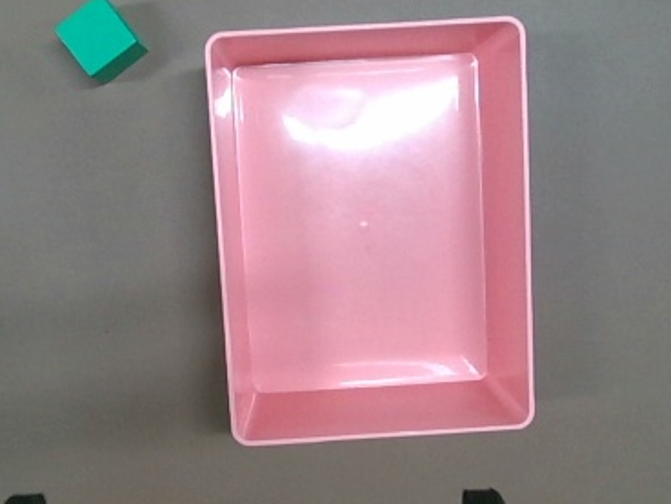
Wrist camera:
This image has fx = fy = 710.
Question: Compute the depth of point (446, 390) in camera coordinates. [cm] Reply in plain English.
Answer: 64.6 centimetres from the camera.

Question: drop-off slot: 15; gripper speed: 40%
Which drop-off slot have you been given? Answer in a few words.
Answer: Slot 15

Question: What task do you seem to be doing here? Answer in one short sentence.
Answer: I may be about to put the green block into the pink bin.

Question: How far is it from the pink bin at (371, 233) over to point (290, 488), in cm? Reply in plain English.
Answer: The distance is about 25.5 centimetres.

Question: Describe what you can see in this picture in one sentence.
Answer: An empty pink rectangular bin sits on a gray surface with a green block near its upper left, and two dark tips show at the bottom edge.

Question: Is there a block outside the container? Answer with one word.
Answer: Yes

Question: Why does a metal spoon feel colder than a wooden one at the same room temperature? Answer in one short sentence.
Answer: Metal conducts heat away from your hand faster than wood does.

Question: Estimate the distance from the camera to the pink bin at (371, 233). [cm] Reply in plain English.
Answer: 64.2 centimetres, roughly.

Question: Is point (608, 464) in excess of 31 centimetres from the lens? True or false?
Answer: true

